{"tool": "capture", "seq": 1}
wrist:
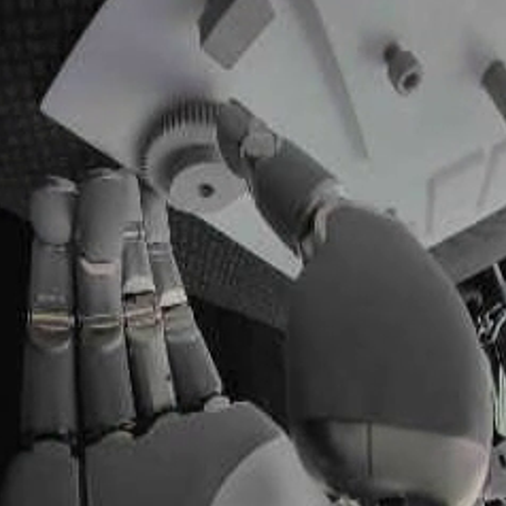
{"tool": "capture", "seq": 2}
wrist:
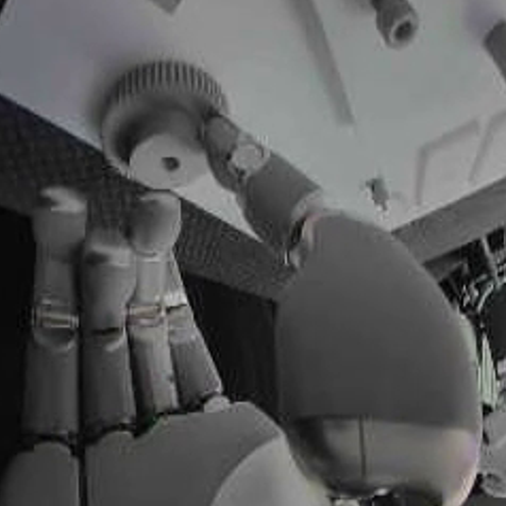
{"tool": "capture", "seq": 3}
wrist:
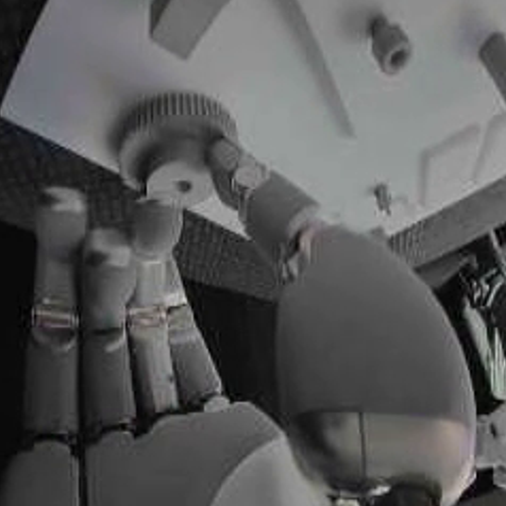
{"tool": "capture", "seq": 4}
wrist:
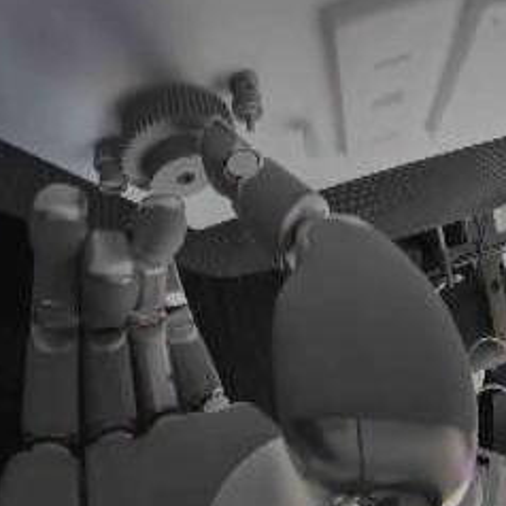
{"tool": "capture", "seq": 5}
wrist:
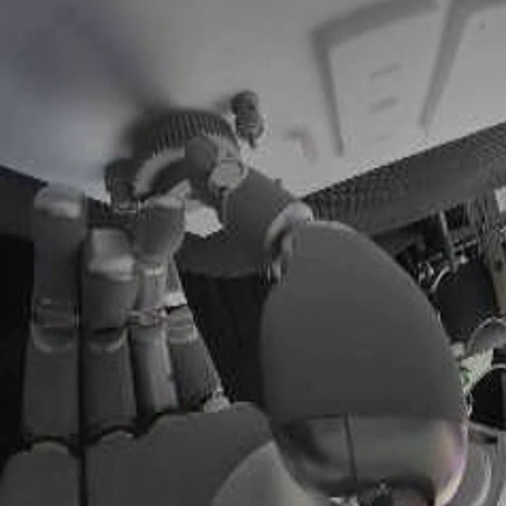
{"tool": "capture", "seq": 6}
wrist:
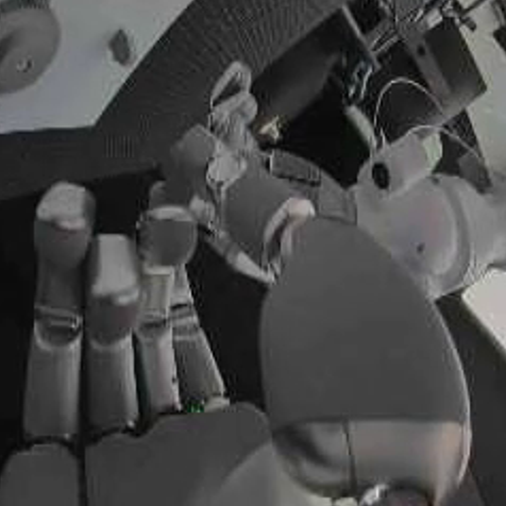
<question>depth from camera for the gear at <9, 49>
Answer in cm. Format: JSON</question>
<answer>{"estimate_cm": 10.7}</answer>
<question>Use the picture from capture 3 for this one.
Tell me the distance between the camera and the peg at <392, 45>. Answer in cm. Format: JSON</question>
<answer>{"estimate_cm": 7.9}</answer>
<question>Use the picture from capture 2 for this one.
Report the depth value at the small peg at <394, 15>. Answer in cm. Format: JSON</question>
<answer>{"estimate_cm": 7.1}</answer>
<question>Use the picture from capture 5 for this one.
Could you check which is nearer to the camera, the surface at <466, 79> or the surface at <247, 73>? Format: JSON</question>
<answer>{"estimate": "surface at <247, 73>"}</answer>
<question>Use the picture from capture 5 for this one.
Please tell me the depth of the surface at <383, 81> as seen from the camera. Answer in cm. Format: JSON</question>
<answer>{"estimate_cm": 12.7}</answer>
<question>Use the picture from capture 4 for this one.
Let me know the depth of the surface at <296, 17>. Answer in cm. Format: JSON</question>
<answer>{"estimate_cm": 9.5}</answer>
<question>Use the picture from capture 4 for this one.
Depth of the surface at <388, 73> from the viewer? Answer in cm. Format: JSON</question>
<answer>{"estimate_cm": 11.8}</answer>
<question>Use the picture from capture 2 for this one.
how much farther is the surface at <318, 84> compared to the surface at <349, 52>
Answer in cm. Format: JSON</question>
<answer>{"estimate_cm": 3.0}</answer>
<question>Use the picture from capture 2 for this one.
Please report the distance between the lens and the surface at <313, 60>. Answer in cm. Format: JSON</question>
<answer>{"estimate_cm": 11.4}</answer>
